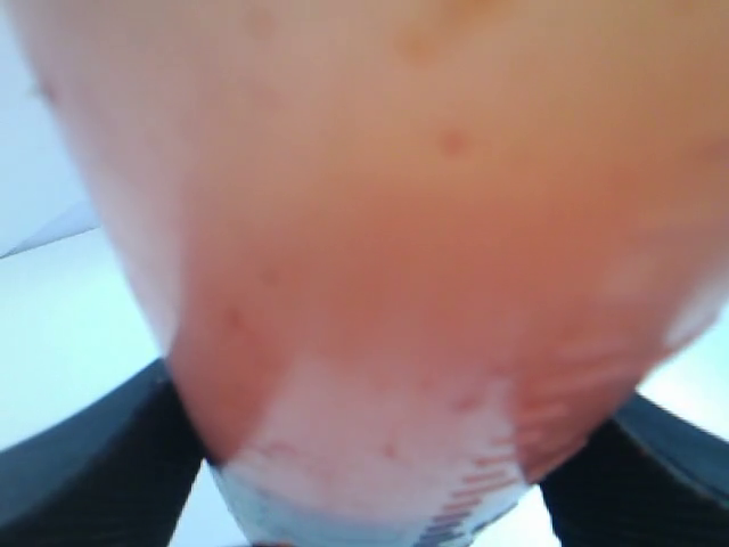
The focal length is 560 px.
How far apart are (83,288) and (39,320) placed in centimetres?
4.8

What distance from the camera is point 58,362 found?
1.514 feet

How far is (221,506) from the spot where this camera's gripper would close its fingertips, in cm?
6.4

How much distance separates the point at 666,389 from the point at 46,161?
1.895 feet

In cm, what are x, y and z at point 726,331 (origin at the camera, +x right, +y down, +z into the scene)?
(29.0, 6.6, 45.2)

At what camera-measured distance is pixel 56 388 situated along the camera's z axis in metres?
0.441

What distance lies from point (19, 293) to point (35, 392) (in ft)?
0.453

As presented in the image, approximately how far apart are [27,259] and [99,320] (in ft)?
0.468

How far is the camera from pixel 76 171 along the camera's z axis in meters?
0.574

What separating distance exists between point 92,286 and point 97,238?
0.084 m

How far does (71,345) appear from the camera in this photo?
476mm

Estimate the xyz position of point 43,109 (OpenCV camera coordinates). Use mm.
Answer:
(-295, -128, 525)

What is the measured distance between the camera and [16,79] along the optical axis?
0.498m

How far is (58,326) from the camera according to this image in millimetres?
496

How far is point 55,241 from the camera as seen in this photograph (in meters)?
0.600

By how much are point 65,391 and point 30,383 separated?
32mm

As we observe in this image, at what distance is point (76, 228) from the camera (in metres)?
0.608

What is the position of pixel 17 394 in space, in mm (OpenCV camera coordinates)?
(-265, 113, 436)

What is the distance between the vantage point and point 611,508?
3.31 inches
